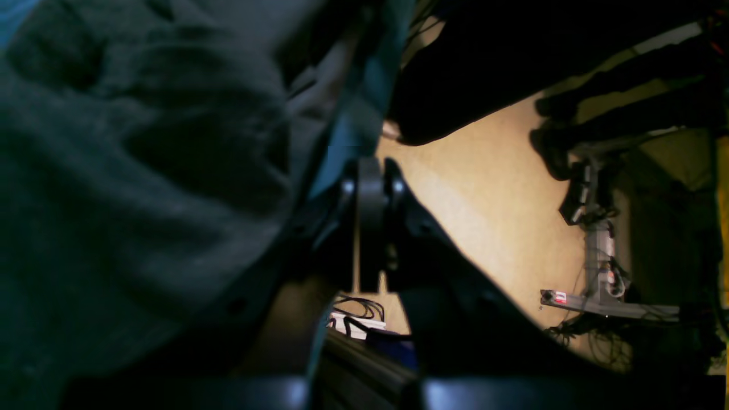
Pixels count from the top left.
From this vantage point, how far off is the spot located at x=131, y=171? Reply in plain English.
Depth: 0.4 ft.

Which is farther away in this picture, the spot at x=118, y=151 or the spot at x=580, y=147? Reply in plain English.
It's the spot at x=580, y=147.

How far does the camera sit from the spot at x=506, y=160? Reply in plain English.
4.5 ft from the camera.

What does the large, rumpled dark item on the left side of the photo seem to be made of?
It seems to be made of soft fabric.

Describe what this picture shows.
A dark gripper points at a rumpled heap of dark, bluish-grey cloth on the left, with a pale floor, black cables and what look like a person's dark-clothed legs and a metal stand in the blurry background.

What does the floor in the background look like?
It is a plain, smooth-looking floor in a pale beige colour.

